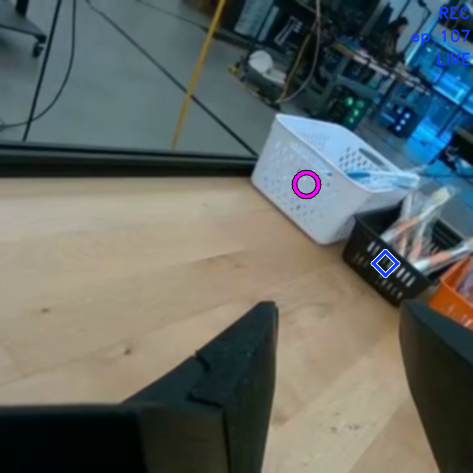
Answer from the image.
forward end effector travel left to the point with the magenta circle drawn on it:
14.3 inches
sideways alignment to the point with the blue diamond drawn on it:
3.2 inches to the right
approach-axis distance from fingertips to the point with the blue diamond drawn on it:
12.5 inches
